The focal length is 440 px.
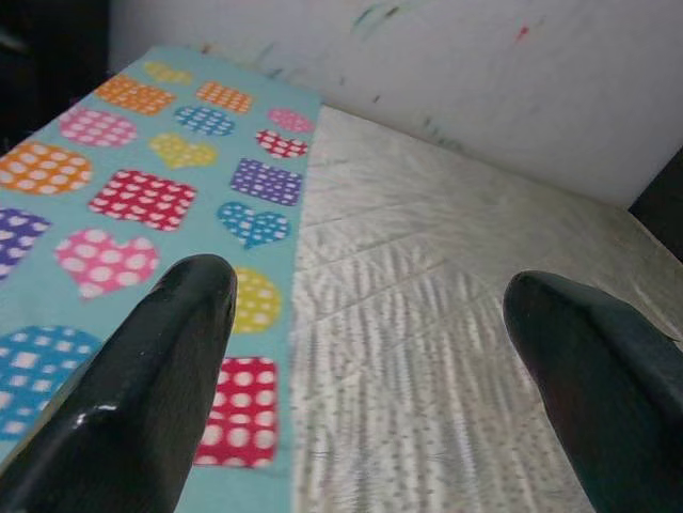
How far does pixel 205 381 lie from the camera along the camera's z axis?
82mm

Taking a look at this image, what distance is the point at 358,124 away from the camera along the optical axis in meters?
1.321

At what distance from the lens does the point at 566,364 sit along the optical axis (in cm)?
8.0

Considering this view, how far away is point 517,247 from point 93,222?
0.895 meters

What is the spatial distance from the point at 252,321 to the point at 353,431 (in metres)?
0.195

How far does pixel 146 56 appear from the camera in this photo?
3.630 ft

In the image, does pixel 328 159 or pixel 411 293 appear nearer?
pixel 411 293

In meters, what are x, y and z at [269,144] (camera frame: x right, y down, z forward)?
(-0.180, -0.257, 1.000)

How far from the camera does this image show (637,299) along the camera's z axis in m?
1.087

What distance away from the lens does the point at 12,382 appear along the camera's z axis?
1.395ft

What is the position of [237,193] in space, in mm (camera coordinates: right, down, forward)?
(-204, -116, 806)

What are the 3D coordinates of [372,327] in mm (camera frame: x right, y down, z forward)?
(39, 108, 662)

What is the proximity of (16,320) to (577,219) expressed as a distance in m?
1.424

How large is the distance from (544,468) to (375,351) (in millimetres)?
267

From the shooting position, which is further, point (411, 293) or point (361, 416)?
point (411, 293)

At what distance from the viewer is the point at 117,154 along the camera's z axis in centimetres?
76.6

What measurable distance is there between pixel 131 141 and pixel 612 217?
1499 millimetres

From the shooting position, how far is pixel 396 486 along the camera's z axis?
48.1 centimetres

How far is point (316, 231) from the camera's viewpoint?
0.808 metres

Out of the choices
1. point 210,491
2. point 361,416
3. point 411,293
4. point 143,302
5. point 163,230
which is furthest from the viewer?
point 411,293

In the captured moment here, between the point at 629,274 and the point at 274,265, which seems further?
the point at 629,274

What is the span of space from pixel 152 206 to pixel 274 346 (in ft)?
1.055

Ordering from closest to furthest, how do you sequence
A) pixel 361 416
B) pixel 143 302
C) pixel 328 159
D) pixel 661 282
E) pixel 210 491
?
pixel 143 302, pixel 210 491, pixel 361 416, pixel 328 159, pixel 661 282
